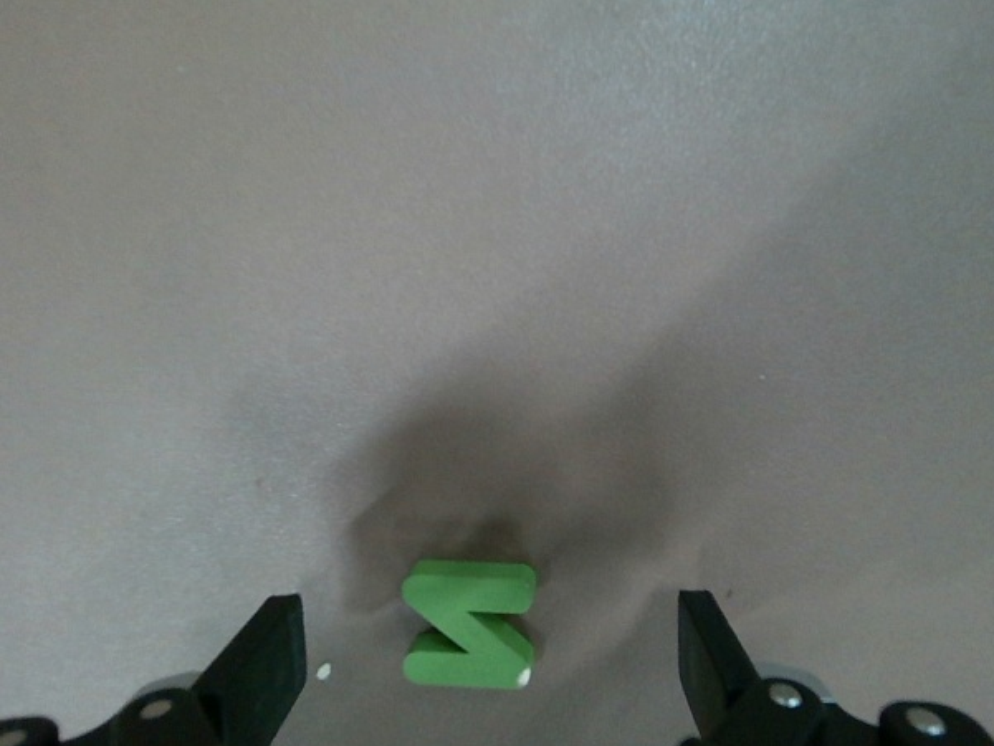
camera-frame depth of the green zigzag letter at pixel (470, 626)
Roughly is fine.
16 cm
